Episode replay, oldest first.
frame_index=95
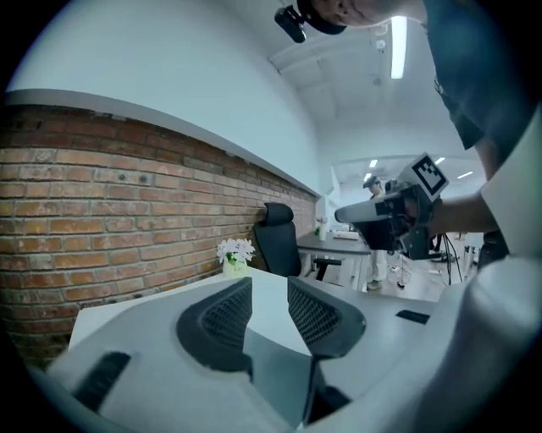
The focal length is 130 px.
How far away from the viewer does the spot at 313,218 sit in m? Somewhere near 2.30 m.
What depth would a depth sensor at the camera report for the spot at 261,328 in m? Approximately 0.27 m.
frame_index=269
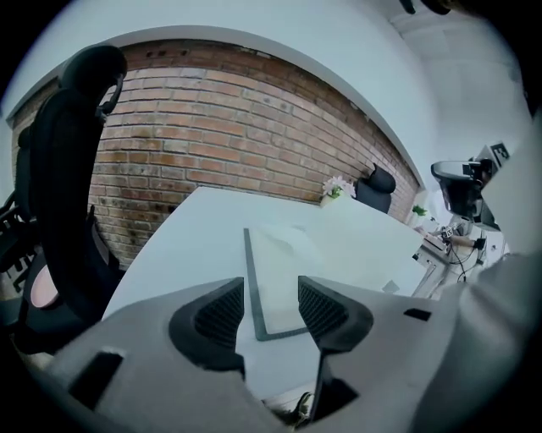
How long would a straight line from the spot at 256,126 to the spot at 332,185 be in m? It's about 0.48 m.
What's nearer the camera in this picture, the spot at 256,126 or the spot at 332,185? The spot at 256,126 is closer.
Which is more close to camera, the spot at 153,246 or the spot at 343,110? It looks like the spot at 153,246 is nearer.
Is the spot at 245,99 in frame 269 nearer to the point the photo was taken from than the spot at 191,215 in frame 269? No.
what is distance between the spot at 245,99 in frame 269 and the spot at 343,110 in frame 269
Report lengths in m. I'd say 0.59 m.
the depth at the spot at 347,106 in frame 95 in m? Somewhere near 1.97 m.
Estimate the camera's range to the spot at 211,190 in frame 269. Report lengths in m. Maybe 0.49 m.
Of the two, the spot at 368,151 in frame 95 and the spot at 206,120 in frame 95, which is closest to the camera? The spot at 206,120 in frame 95 is closer.
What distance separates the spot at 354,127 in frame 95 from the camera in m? Around 1.98 m.
